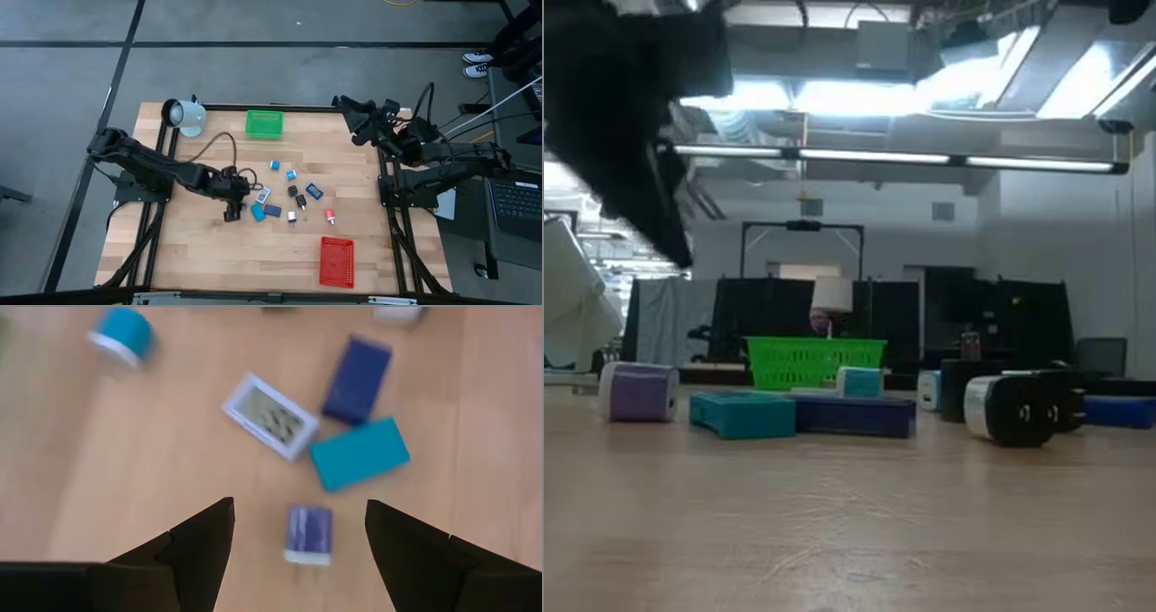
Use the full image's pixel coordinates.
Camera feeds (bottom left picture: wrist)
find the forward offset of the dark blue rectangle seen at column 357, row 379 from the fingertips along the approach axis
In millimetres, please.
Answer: about 110 millimetres
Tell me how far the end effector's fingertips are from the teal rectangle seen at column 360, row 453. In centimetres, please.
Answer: about 9.6 centimetres
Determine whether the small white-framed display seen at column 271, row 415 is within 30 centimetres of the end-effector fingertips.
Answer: yes
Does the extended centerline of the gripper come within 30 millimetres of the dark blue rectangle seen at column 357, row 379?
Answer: no
